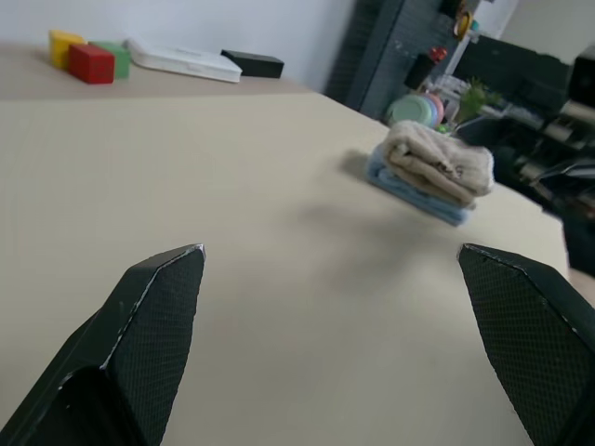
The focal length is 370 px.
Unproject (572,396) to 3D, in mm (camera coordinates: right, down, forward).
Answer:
(46, 29, 61)

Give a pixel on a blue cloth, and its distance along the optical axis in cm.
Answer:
[409, 187], 50.1 cm

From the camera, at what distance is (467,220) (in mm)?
524

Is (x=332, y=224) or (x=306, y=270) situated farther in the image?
(x=332, y=224)

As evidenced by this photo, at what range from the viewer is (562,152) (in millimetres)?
274

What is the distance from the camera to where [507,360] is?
78 mm

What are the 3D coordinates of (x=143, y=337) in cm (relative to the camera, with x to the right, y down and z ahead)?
(-2.8, 2.1, 6.6)

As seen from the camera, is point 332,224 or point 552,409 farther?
point 332,224

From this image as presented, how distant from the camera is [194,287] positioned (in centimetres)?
9.6

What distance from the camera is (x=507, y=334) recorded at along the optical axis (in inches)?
3.11

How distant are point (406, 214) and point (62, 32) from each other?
0.53 metres

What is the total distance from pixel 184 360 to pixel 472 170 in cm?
48.9

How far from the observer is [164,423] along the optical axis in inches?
2.87

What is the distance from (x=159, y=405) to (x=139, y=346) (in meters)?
0.01

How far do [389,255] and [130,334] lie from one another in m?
0.32

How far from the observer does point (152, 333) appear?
2.73 inches

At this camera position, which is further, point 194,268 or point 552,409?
point 194,268

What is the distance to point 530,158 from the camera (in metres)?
0.29
